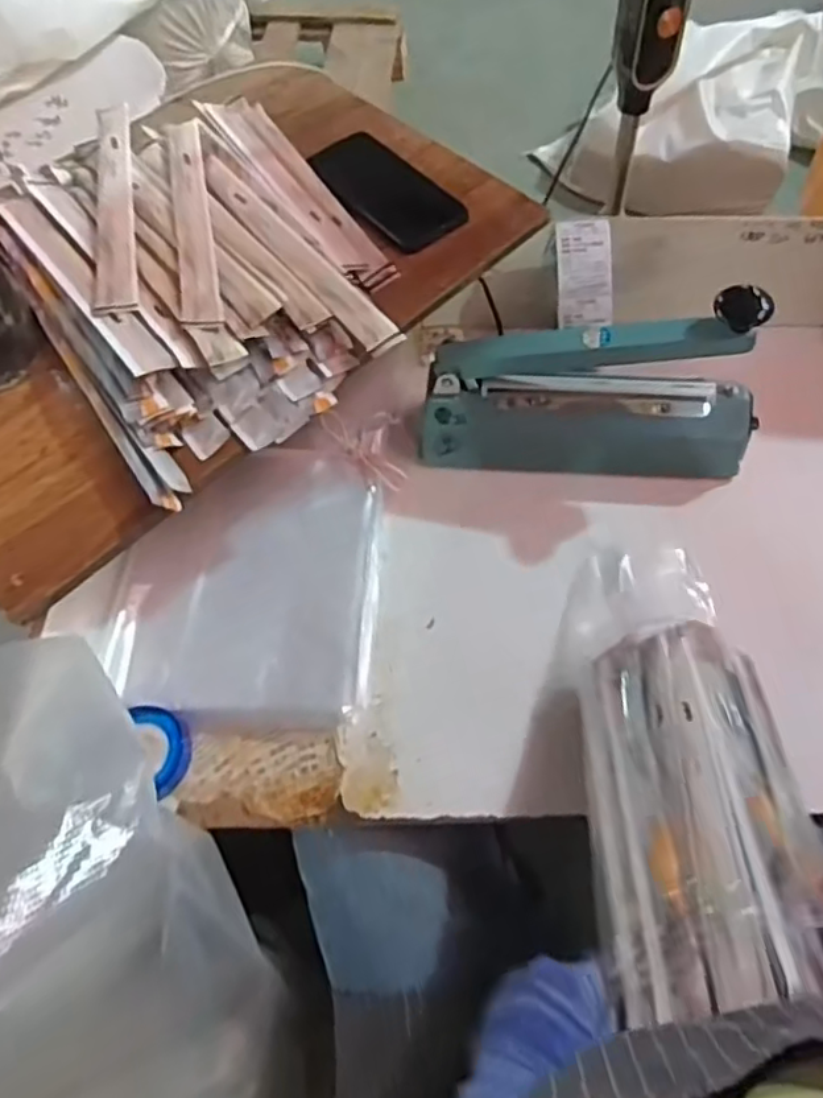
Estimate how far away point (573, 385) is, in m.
0.626
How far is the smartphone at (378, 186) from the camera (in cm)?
70.2
